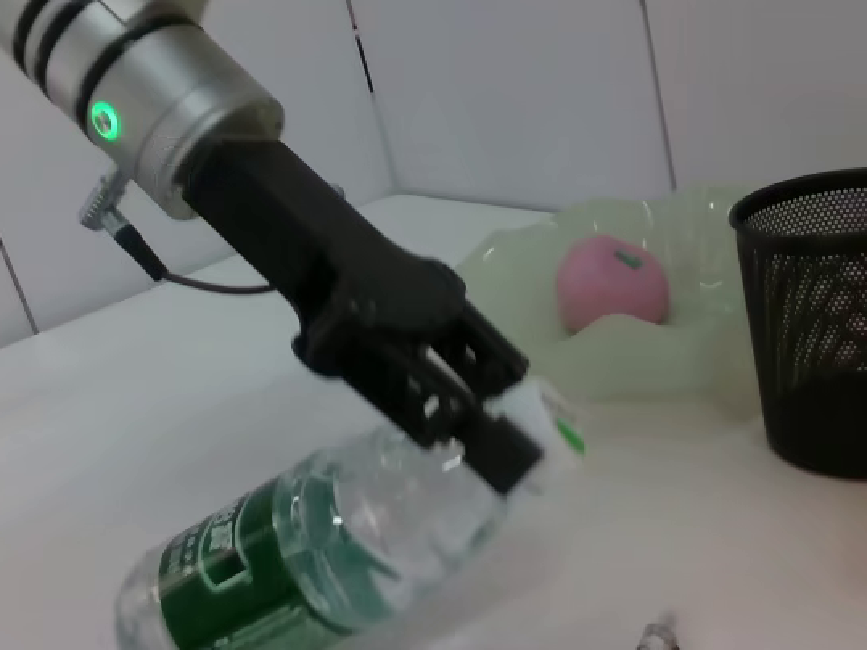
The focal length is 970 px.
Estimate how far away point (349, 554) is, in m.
0.311
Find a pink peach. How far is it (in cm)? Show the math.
Location: (612, 285)
Edge pixels: (557, 287), (665, 275)
Apparent span = √((665 − 557)² + (287 − 275)²) = 109 px
Physical span ≈ 6.0 cm
Distance = focal length × physical span ÷ apparent span = 970 × 6.0 ÷ 109 = 53.4 cm
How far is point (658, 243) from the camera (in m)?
0.605
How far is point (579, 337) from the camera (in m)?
0.456
